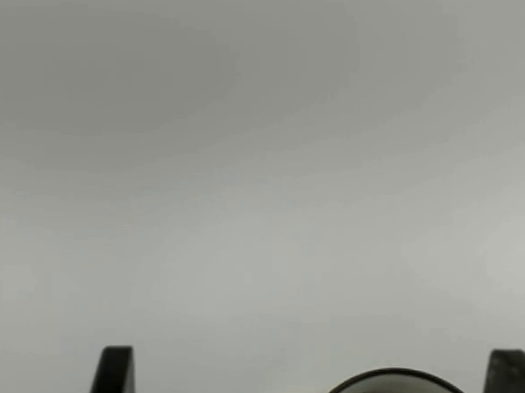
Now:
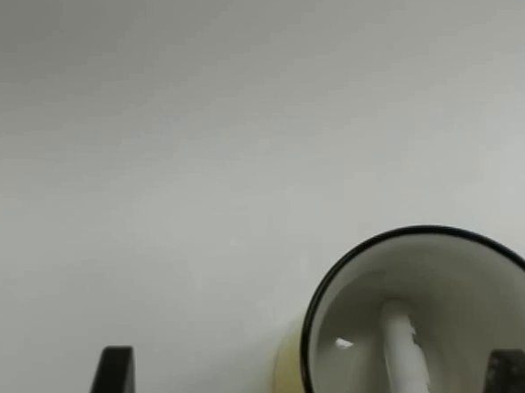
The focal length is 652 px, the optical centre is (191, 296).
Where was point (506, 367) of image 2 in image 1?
on the gripper
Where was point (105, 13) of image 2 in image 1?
[182, 113]
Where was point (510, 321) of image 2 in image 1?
out of view
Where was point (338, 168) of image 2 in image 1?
[352, 284]
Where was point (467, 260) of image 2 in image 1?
out of view
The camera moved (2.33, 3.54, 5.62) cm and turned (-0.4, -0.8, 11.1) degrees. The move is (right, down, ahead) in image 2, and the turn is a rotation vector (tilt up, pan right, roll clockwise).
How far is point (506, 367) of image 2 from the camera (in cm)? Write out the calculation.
Match in image 1: it moves with the camera, so can't triangulate
Depth by eye ≈ 14.8 cm
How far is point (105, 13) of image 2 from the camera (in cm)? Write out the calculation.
Match in image 1: (182, 113)
Lens distortion: small
Without the rotation = (182, 113) rotated by (0.4, 0.8, -11.1) degrees = (155, 112)
Parallax in y = 112 − 13 = 99 px
Pixels from centre = 112 − 296 = -184 px
Depth = (focal length × move down − pixels from centre × move ahead) ÷ parallax = (652 × 3.54 − (-184) × 5.62) ÷ 99 = (2308.08 − (-1034.08)) ÷ 99 = 3342.16 ÷ 99 = 33.8 cm
